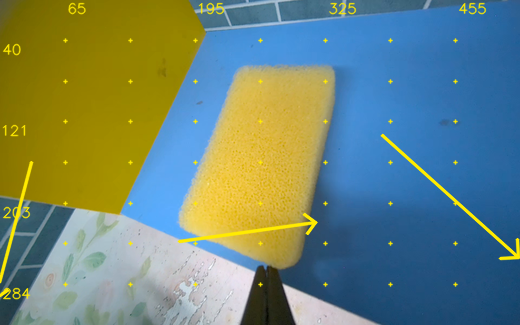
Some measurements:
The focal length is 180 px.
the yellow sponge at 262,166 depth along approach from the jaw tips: 1.2 inches.
